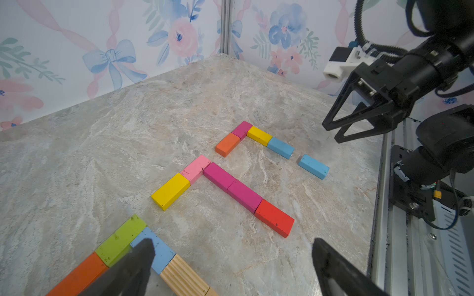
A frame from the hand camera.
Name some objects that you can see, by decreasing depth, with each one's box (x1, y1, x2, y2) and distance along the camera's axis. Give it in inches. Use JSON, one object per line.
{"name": "yellow block", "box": [247, 126, 273, 147], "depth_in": 16.2}
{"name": "pink block", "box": [232, 121, 253, 141], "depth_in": 16.2}
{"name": "blue block", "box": [267, 137, 295, 159], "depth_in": 15.1}
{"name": "orange block", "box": [215, 133, 240, 157], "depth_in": 14.5}
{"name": "blue block", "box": [298, 154, 329, 180], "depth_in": 14.1}
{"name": "pink block", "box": [203, 163, 236, 193], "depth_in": 12.5}
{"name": "pink block", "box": [180, 155, 211, 185], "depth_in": 12.5}
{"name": "pink block", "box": [227, 179, 263, 214], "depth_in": 11.5}
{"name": "yellow block", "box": [151, 173, 190, 211], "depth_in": 11.1}
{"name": "red block", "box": [255, 199, 295, 238], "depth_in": 10.6}
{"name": "green block", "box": [95, 214, 147, 267], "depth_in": 8.9}
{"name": "orange block", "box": [46, 252, 108, 296], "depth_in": 8.3}
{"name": "natural wood block", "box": [160, 254, 210, 296], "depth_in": 8.3}

